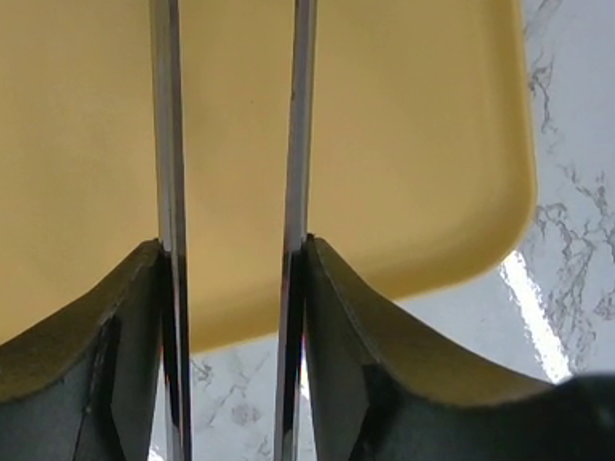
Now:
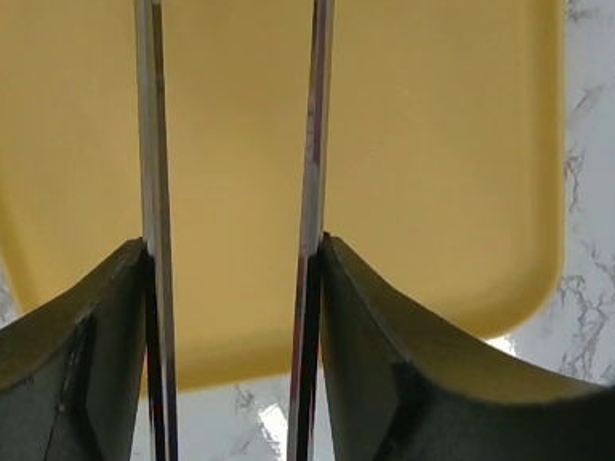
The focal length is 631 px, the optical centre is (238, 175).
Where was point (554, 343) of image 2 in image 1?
[538, 281]
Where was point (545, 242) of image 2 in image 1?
[516, 169]
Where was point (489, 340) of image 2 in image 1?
[462, 284]
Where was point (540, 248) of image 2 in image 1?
[511, 177]
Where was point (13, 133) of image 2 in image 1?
out of view
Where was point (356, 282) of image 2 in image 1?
on the gripper
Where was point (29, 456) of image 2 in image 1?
on the gripper
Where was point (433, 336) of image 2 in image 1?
on the gripper
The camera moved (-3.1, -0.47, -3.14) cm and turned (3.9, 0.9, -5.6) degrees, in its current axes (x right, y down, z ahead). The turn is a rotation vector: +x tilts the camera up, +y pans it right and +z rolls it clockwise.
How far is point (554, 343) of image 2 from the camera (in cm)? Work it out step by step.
Match in image 1: (538, 281)
Lens distortion: small
Without the rotation = (538, 281) rotated by (-3.9, -0.9, 5.6) degrees = (517, 353)
Disparity in x = 517 - 554 = -37 px
Pixels from centre = 517 - 238 = 279 px
Depth = (focal length * move right - pixels from centre * move ahead) / disparity = (631 * (-3.1) - 279 * (-3.14)) / (-37) = (-1956.1 - (-876.06)) / (-37) = -1080.04 / (-37) = 29.2 cm
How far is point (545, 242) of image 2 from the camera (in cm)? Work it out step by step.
Match in image 1: (516, 169)
Lens distortion: small
Without the rotation = (516, 169) rotated by (-3.9, -0.9, 5.6) degrees = (502, 238)
Disparity in x = 502 - 545 = -43 px
Pixels from centre = 502 - 238 = 264 px
Depth = (focal length * move right - pixels from centre * move ahead) / disparity = (631 * (-3.1) - 264 * (-3.14)) / (-43) = (-1956.1 - (-828.96)) / (-43) = -1127.14 / (-43) = 26.2 cm
